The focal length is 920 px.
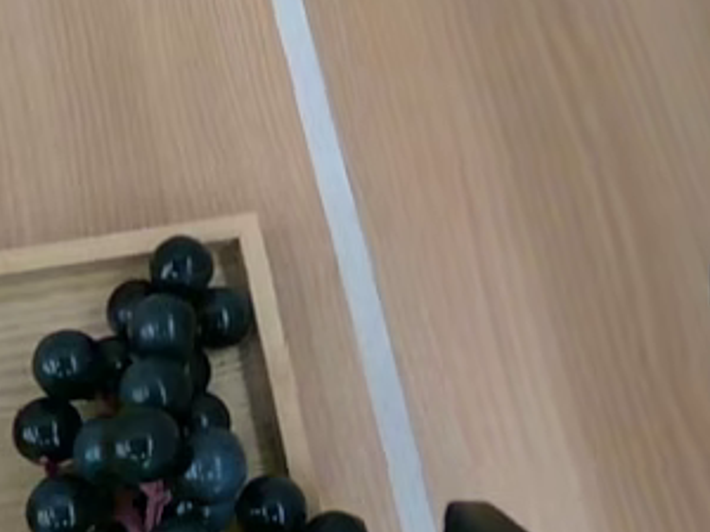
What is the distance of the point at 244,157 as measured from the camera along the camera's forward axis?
33.9 cm

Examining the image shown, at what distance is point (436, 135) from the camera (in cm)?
35.9

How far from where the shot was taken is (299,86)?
0.352 m

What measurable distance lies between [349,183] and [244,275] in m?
0.062

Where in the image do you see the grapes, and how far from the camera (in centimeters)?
[164, 478], 24.9 centimeters

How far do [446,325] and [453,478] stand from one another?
5.5 centimetres

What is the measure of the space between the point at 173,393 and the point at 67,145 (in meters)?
0.115

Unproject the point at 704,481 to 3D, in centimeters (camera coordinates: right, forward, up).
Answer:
(12.9, 34.8, -8.0)

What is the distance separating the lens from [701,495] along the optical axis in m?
0.346

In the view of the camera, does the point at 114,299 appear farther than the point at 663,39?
No

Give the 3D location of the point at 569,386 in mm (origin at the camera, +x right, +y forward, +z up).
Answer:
(79, 345, -45)

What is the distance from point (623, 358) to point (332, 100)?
0.147 meters

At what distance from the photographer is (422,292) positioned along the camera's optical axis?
341 mm

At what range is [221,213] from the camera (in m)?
0.332

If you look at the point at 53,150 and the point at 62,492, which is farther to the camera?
the point at 53,150

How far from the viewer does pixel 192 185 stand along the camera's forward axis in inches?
13.08

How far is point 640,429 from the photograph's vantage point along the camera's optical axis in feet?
1.138

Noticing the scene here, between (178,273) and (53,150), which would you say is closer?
(178,273)
